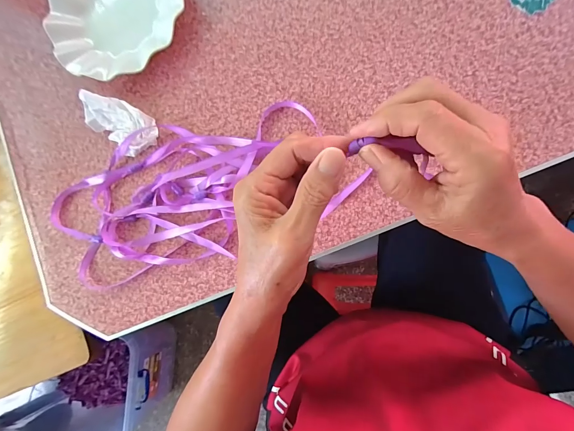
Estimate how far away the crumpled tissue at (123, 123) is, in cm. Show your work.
Endpoints: (78, 95), (155, 144)
True size: about 11.4 cm
Apparent size = sqrt((155 - 78)^2 + (144 - 95)^2) = 91 px
Focal length: about 300 px
Depth = focal length * true size / apparent size = 300 * 11.4 / 91 = 37.6 cm
